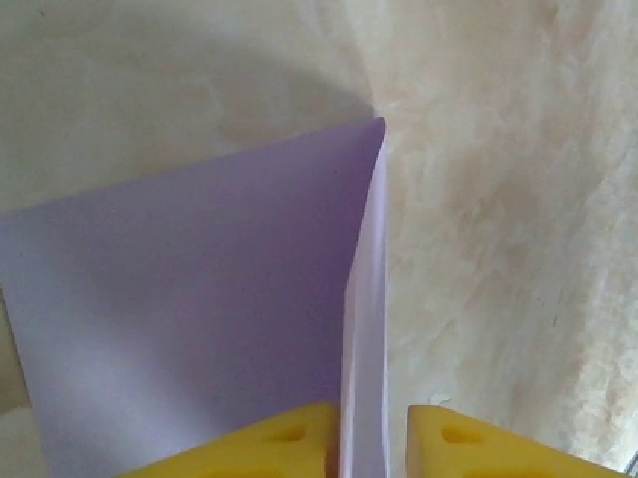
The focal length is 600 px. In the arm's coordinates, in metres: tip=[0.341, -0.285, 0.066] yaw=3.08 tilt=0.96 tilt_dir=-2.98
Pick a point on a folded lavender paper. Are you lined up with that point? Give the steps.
Folded lavender paper: pixel (181, 302)
Where the gripper would land if lowered vertically: (179, 345)
Gap right in the image ≈ 0.001 m
Gap up in the image ≈ 0.008 m
Image right, in the arm's axes = (cos(yaw), sin(yaw)) = (cos(3.08), sin(3.08)) = (-0.998, 0.062)
Image up, in the arm's axes = (-sin(yaw), cos(yaw)) = (-0.062, -0.998)
Move = gap right × image right + gap up × image up = 0.001 × (-0.998, 0.062) + 0.008 × (-0.062, -0.998) = (-0.001, -0.008) m
Target = tip + move = (0.341, -0.285) + (-0.001, -0.008) = (0.340, -0.293) m
Distance to move = √((-0.001)² + (-0.008)²) = 0.008 m
Lined up (within 0.02 m)? 0.008 < 0.02, so yes
